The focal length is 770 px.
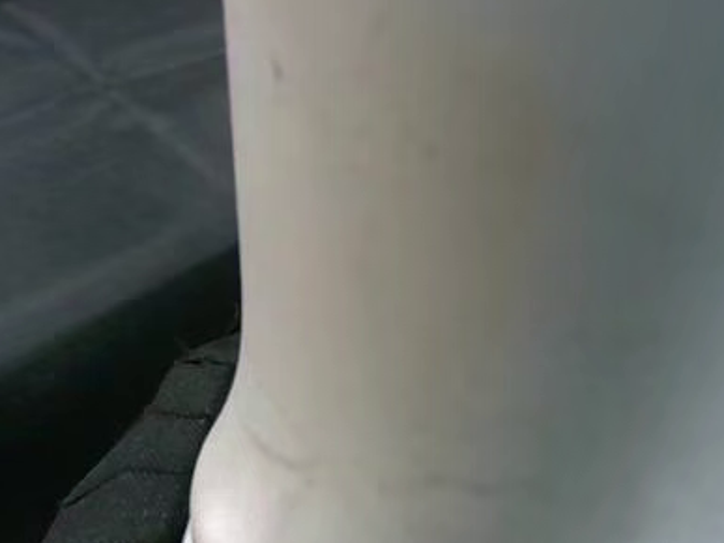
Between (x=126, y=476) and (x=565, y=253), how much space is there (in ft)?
0.142

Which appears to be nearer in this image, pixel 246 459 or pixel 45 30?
pixel 246 459

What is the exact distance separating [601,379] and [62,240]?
0.159 metres

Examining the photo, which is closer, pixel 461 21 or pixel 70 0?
pixel 461 21

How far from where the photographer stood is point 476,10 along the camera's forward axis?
48 millimetres

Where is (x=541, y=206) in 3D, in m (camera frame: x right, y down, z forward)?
(0.012, -0.004, 0.051)

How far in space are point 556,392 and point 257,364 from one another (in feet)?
0.080

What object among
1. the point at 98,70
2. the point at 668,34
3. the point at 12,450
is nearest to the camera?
the point at 668,34

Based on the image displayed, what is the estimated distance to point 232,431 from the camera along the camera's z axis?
66mm

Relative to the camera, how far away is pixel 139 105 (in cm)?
22.8

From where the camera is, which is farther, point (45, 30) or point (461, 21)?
point (45, 30)

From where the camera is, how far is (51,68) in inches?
8.94

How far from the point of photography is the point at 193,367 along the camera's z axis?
84 millimetres

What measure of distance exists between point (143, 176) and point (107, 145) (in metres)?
0.015

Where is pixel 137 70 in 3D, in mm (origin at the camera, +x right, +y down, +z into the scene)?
(-68, -61, 239)

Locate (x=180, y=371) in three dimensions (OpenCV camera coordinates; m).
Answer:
(-0.019, 0.011, 0.083)

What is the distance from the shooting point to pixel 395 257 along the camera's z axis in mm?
55

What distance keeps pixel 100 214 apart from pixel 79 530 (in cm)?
14.2

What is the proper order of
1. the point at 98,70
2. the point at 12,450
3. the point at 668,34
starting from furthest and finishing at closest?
the point at 98,70 → the point at 12,450 → the point at 668,34

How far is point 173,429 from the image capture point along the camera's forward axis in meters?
0.074

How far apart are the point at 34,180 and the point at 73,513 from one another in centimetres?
14.8

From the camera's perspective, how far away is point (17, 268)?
0.177 meters

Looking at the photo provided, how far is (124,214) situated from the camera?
19.8 cm
